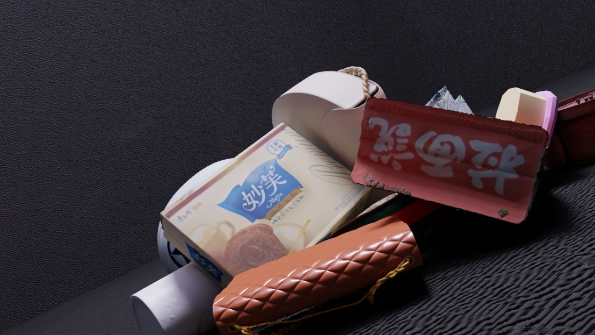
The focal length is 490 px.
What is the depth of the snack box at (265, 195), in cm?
59.3
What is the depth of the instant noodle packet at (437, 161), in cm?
52.5
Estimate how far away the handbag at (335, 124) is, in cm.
68.5
